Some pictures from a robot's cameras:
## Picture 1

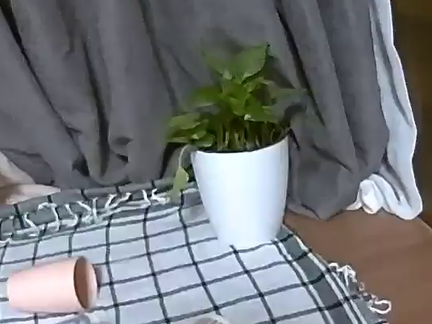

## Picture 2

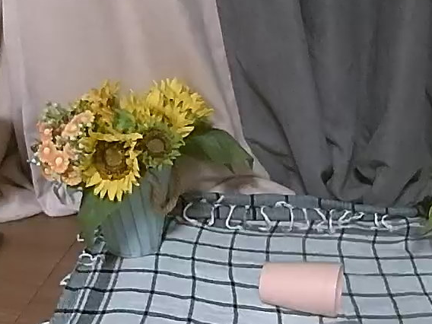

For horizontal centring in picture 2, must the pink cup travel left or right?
left
